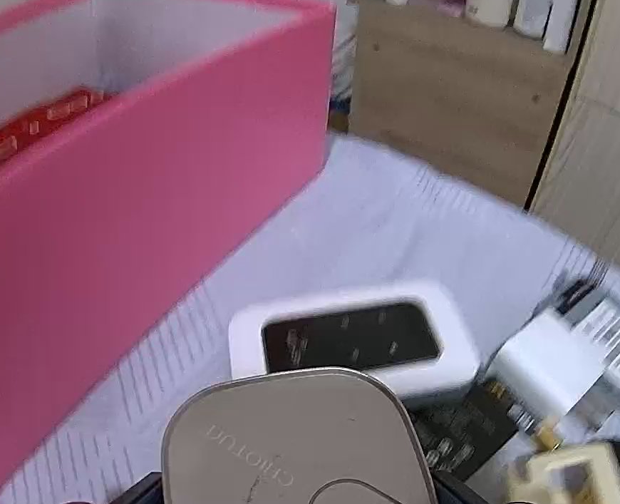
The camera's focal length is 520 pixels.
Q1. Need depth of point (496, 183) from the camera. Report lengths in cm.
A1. 115.1 cm.

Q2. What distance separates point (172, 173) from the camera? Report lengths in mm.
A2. 208 mm from the camera.

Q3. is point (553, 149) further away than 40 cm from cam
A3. Yep

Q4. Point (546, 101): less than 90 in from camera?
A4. Yep

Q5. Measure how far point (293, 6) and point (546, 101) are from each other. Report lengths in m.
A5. That's roughly 0.861 m.

